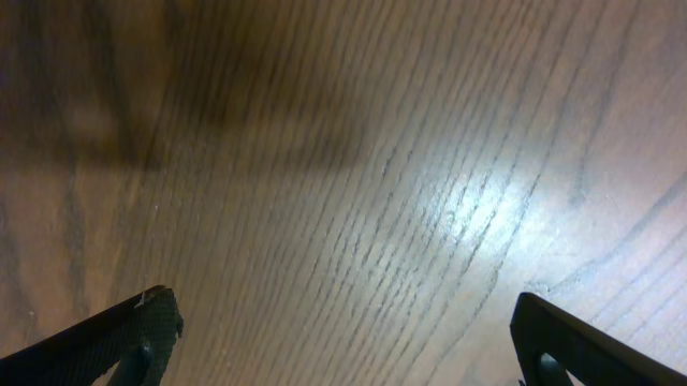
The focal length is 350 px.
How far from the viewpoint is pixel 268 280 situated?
15.4 cm

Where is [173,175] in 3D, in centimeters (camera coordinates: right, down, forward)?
(-6.4, -0.6, 13.3)

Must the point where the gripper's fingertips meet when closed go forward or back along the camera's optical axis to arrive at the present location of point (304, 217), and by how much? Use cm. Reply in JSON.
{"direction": "forward", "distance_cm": 5.0}

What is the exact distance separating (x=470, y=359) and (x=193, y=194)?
16.2 centimetres

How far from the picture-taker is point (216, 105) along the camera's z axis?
0.126 metres

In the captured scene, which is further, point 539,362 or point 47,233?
point 47,233

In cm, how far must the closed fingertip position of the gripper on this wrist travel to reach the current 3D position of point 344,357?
9.3

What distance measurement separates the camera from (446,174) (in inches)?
5.70

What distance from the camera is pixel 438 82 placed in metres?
0.131

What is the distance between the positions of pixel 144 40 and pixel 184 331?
123mm

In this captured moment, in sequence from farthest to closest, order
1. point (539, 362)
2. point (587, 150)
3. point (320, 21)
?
point (587, 150) > point (320, 21) > point (539, 362)

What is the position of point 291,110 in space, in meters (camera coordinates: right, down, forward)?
(-0.018, -0.030, 0.130)

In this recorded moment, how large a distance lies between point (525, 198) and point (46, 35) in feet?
0.624

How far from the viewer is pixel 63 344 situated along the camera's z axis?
0.062 meters

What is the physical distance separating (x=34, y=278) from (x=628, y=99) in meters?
0.256

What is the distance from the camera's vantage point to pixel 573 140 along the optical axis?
0.146 m

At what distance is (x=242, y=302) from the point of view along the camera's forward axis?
0.514 feet

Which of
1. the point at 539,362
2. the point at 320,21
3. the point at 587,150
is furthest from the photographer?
the point at 587,150

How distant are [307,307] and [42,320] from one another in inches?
4.51

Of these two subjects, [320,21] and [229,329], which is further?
[229,329]

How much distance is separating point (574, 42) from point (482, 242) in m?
0.088

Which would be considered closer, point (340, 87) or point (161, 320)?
point (161, 320)

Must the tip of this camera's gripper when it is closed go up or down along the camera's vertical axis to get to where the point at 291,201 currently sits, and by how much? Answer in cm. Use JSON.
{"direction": "up", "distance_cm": 3.1}

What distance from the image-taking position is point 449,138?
0.458 ft

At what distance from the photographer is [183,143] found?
130 millimetres

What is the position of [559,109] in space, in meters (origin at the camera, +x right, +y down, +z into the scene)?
(0.089, -0.033, 0.140)

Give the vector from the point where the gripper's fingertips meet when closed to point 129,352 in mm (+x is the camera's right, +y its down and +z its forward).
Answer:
(-47, 1, -17)
